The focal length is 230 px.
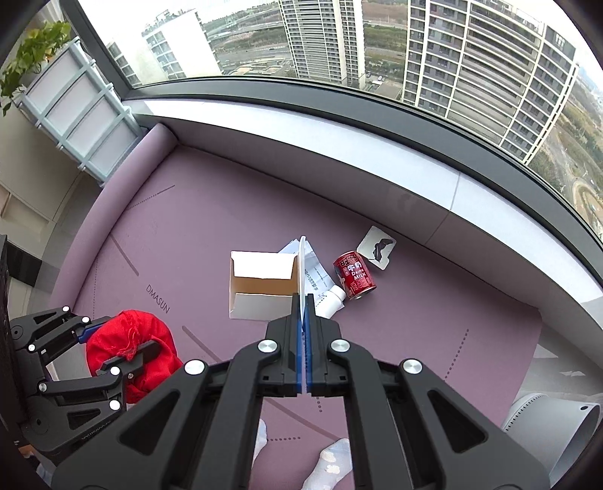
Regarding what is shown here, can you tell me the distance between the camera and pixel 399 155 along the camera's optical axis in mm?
411

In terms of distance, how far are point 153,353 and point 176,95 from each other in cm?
96.4

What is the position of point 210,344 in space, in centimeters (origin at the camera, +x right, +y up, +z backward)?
(-21.7, -24.3, -49.5)

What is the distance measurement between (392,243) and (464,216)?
0.188 m

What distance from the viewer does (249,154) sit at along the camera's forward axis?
603 millimetres

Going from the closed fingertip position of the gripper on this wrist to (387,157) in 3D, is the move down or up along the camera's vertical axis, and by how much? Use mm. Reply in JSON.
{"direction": "up", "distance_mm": 207}

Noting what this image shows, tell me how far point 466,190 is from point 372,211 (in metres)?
0.222

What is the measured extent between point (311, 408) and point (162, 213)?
71.8 cm

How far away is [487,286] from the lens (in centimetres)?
42.9

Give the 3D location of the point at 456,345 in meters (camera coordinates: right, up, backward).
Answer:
(0.354, -0.230, -0.403)

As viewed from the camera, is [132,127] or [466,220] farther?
[132,127]

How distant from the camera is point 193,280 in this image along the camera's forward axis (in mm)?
565

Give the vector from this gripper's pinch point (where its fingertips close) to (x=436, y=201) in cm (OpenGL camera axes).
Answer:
(24.6, 11.3, -23.6)

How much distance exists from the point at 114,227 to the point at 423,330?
3.575 feet

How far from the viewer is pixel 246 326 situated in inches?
19.58

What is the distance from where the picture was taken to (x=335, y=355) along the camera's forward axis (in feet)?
0.238

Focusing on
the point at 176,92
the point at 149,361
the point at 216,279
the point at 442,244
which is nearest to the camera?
the point at 149,361

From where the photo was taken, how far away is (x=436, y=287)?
1.517 feet

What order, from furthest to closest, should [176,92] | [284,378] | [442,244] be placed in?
[176,92]
[442,244]
[284,378]

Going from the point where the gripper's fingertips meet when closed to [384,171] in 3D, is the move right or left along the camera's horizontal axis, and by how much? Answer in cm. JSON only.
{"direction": "right", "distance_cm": 15.6}

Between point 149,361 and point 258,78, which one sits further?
point 258,78

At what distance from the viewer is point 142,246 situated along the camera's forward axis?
64.4cm

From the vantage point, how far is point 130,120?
74.6cm

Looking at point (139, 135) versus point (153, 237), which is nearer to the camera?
point (153, 237)

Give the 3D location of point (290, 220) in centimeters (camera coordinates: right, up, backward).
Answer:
(-2.7, 5.9, -58.2)

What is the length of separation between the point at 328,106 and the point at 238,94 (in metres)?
0.290

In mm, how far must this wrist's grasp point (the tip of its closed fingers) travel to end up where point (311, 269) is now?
388
